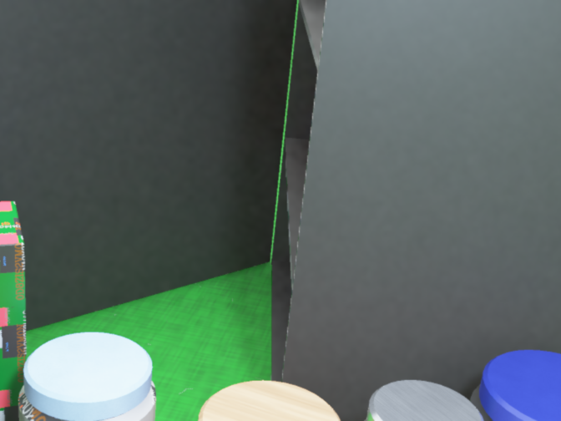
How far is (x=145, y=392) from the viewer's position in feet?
1.353

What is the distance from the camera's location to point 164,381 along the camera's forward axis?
61.0cm

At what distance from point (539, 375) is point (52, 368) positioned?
0.846 ft

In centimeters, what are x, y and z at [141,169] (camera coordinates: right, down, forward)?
(-12.1, -3.5, 67.8)

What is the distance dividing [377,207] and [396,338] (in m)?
0.086

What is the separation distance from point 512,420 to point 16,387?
27.7 centimetres

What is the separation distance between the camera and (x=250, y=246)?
0.802m

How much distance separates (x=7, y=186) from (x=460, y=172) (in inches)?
13.76

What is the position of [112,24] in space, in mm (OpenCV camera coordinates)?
(-132, -146, 613)

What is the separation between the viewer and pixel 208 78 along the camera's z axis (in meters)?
0.694

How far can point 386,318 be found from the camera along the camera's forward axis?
46.9 cm

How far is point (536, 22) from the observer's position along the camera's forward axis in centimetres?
40.7

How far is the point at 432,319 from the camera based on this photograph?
1.540ft

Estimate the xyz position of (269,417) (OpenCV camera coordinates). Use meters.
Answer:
(-0.005, 0.099, 0.376)

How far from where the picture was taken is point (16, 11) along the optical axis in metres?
0.558

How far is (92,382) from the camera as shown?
0.399m

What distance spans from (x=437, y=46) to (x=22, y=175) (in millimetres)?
347
